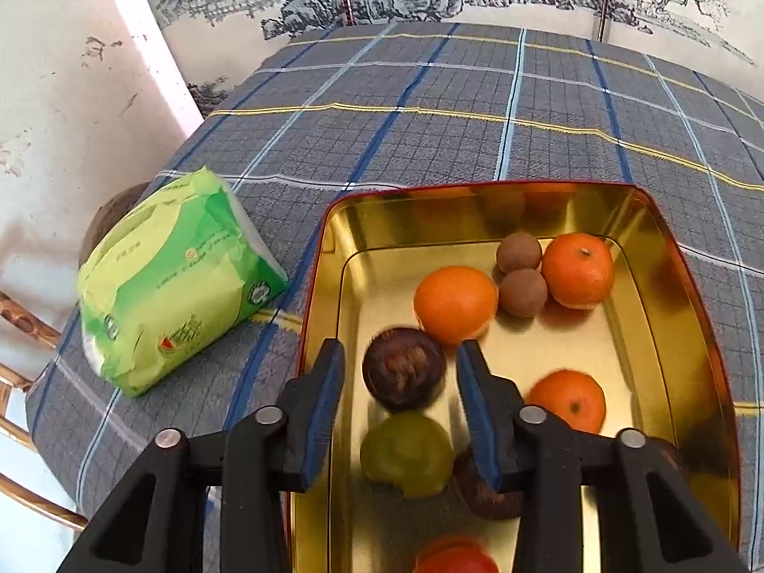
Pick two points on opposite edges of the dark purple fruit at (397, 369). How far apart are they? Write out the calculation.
Physical span ≈ 3.7 cm
Edge pixels: (361, 369), (446, 369)
Span in pixels = 446 - 361 = 85 px
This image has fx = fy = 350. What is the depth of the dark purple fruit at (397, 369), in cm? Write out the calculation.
Depth = focal length × physical span / span in pixels = 350 × 3.7 / 85 = 15.2 cm
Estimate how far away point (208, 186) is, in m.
0.182
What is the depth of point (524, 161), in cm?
24.5
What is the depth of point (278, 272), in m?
0.195
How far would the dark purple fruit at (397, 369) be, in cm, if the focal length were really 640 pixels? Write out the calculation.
Depth = focal length × physical span / span in pixels = 640 × 3.7 / 85 = 27.9 cm
